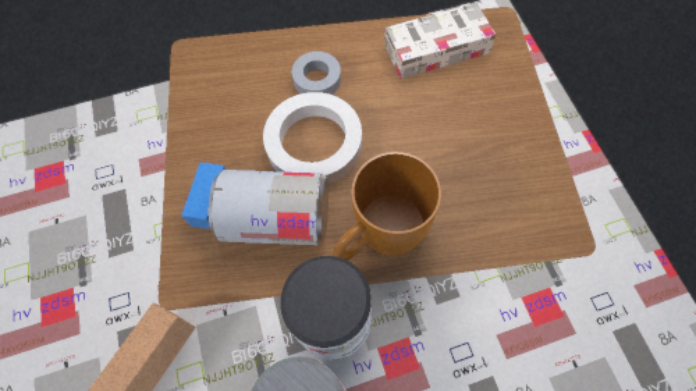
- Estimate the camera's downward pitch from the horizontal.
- 66°.
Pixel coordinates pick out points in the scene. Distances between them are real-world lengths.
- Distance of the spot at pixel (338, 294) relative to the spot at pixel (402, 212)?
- 16.6 centimeters.
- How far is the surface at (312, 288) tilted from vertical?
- 90°.
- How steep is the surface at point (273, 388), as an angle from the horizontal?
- 0°.
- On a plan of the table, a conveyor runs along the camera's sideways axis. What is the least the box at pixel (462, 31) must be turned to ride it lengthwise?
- 19°.
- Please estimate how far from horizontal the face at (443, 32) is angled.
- 0°.
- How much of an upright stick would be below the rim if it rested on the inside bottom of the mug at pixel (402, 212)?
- 8.6 centimeters.
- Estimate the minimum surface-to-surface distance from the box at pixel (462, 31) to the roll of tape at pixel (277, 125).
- 8.3 centimeters.
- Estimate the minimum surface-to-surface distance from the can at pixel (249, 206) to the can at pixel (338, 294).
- 3.5 centimeters.
